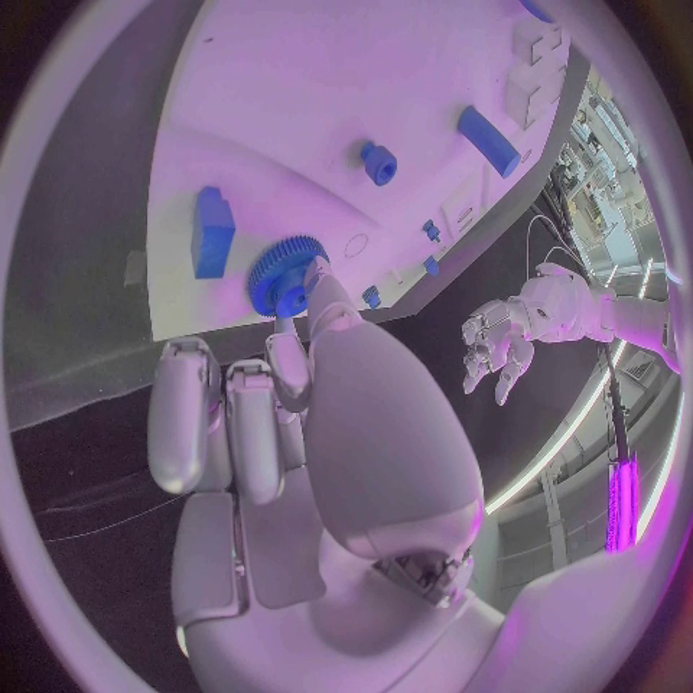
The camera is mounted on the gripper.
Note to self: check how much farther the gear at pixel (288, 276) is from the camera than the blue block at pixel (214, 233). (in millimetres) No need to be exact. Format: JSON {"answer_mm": 60}
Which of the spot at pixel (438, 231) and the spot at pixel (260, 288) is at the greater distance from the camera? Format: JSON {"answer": "spot at pixel (438, 231)"}
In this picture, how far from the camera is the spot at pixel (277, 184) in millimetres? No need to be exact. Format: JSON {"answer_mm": 80}
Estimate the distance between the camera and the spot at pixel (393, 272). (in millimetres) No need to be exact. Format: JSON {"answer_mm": 259}
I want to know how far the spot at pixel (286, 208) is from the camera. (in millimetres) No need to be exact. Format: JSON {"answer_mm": 95}
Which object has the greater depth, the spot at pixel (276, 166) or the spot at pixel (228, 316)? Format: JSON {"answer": "spot at pixel (228, 316)"}
